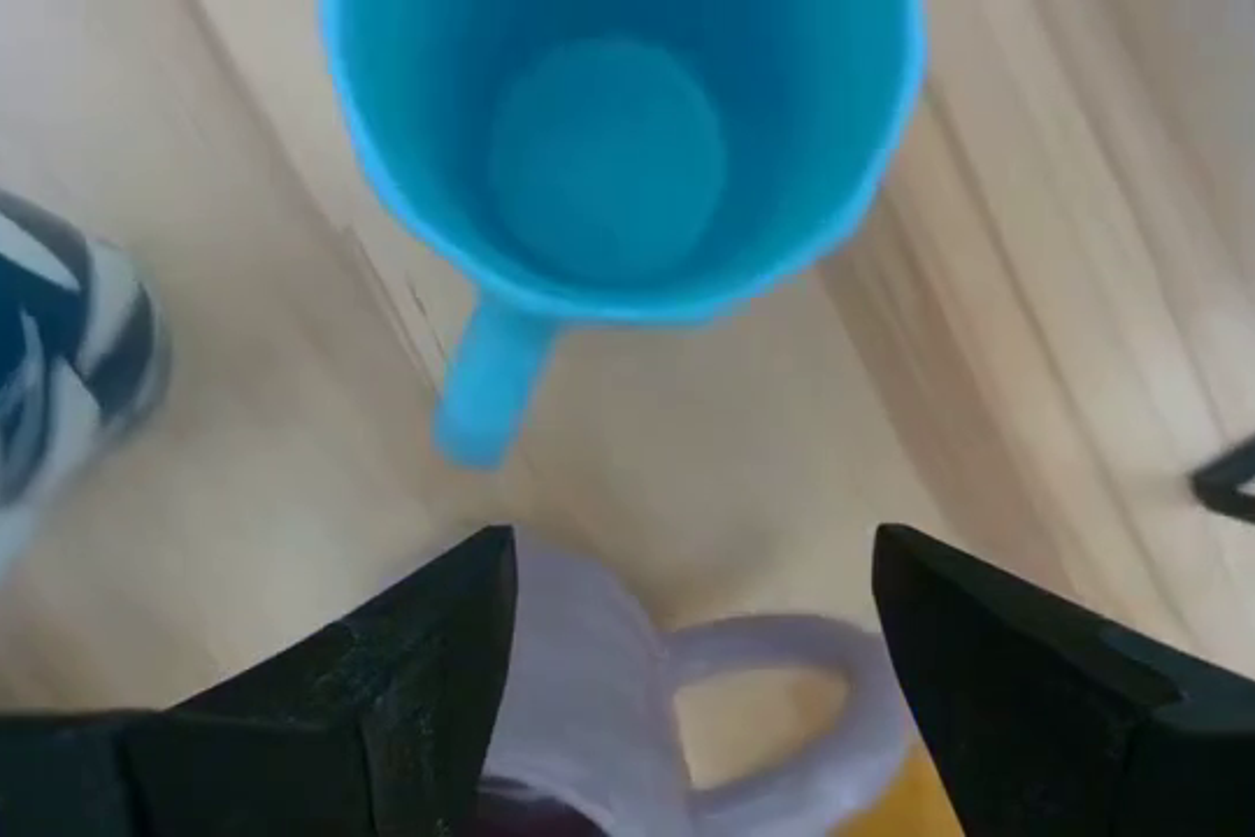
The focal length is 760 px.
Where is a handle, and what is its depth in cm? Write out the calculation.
Position in the image: (507, 340)
Opposite edges: (449, 368), (528, 401)
Size in pixels = √((528 − 449)² + (401 − 368)²) = 86 px
Actual size ≈ 1.4 cm
Distance from the camera = focal length × actual size ÷ size in pixels = 760 × 1.4 ÷ 86 = 12.4 cm
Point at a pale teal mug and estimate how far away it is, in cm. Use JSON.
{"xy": [626, 149], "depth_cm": 19.4}
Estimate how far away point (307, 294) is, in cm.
19.6
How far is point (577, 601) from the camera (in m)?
0.166
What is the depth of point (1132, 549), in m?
0.216
